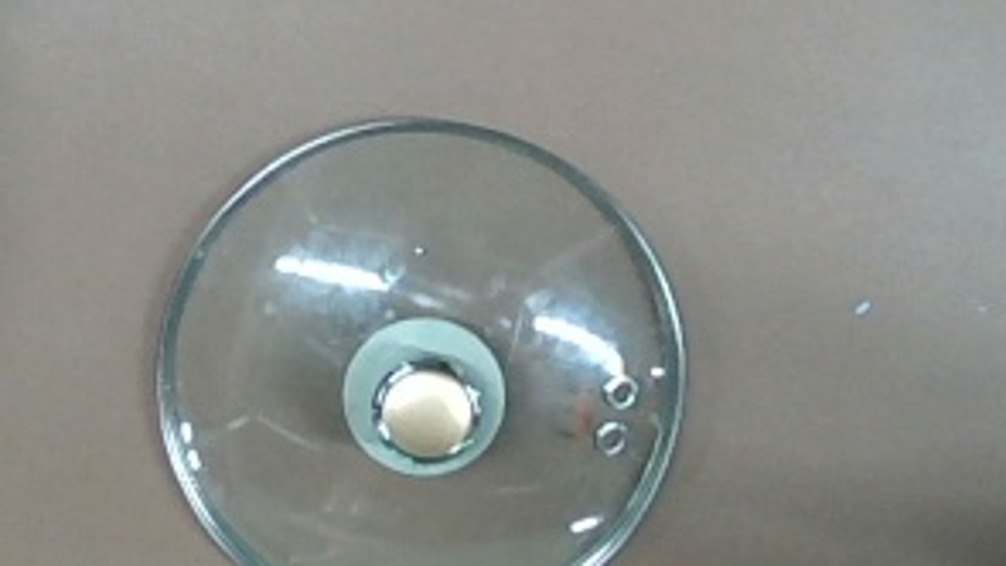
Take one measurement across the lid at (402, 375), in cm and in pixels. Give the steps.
Physical span: about 24.1 cm
Endpoints: (161, 375), (683, 375)
Span in the image = 683 - 161 = 522 px
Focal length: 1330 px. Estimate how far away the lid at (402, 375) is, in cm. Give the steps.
Depth = focal length * physical span / span in the image = 1330 * 24.1 / 522 = 61.4 cm
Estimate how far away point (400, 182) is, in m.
0.605
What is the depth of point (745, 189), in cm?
60.4
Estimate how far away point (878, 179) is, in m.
0.602
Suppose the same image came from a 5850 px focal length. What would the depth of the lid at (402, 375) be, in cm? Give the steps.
Depth = focal length * physical span / span in the image = 5850 * 24.1 / 522 = 270.1 cm
